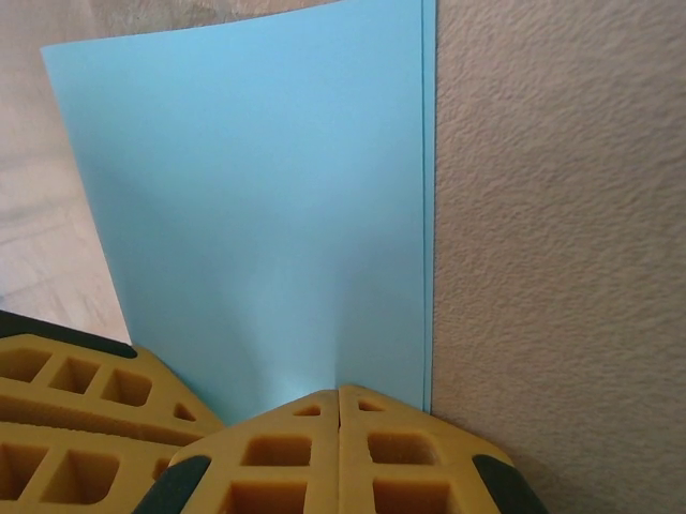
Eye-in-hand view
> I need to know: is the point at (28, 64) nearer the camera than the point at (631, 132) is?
Nope
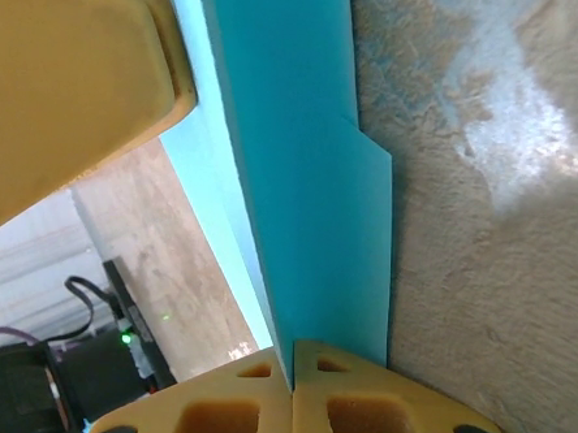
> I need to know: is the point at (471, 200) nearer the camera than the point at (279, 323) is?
Yep
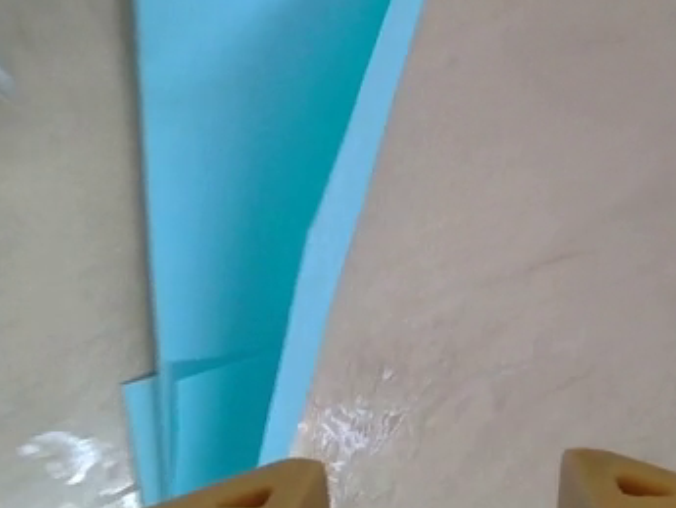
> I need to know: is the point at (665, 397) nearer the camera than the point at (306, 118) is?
Nope
